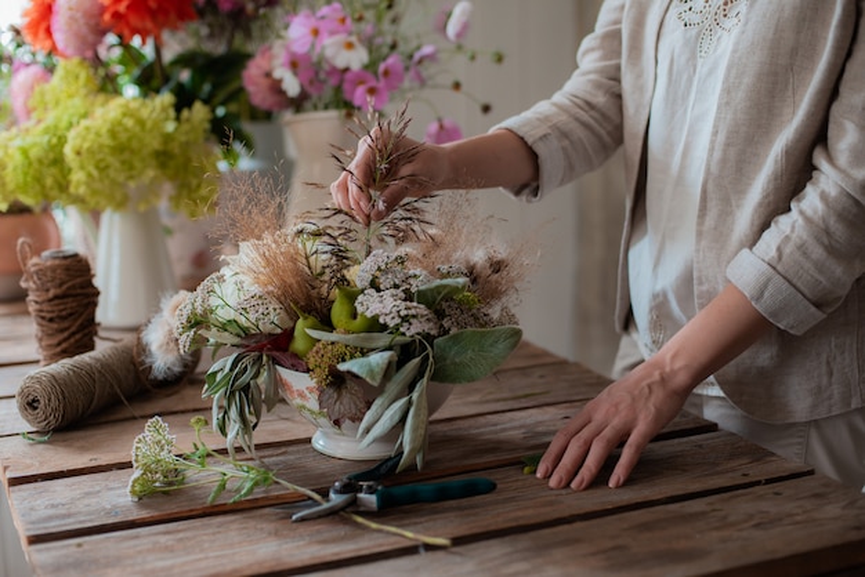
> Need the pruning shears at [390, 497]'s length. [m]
0.19 m
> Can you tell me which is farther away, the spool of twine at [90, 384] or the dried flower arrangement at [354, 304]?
the spool of twine
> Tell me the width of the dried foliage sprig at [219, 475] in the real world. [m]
0.08 m
